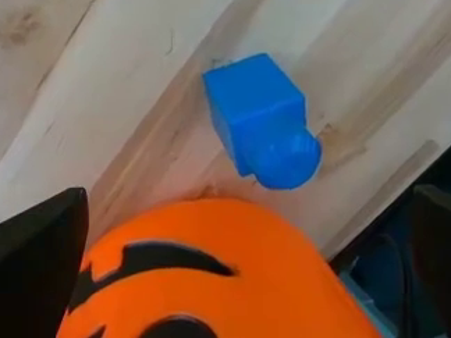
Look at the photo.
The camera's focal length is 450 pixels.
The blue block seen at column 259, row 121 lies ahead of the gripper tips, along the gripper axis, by 0.064 m.
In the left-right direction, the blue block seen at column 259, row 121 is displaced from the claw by 0.010 m to the right.
